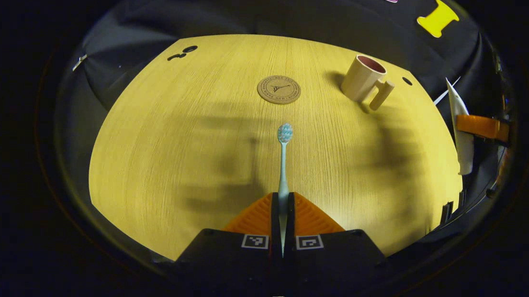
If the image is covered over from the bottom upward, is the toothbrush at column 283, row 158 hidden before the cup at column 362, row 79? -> Yes.
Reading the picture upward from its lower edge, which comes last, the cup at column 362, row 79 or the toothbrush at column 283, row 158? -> The cup.
